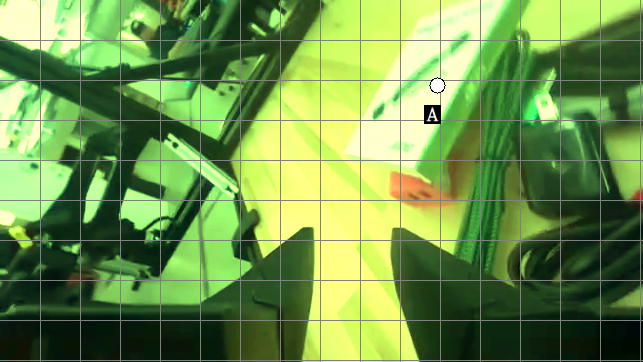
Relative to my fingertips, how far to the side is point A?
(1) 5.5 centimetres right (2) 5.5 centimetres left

(1)

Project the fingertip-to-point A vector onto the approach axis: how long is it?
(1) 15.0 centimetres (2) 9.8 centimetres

(2)

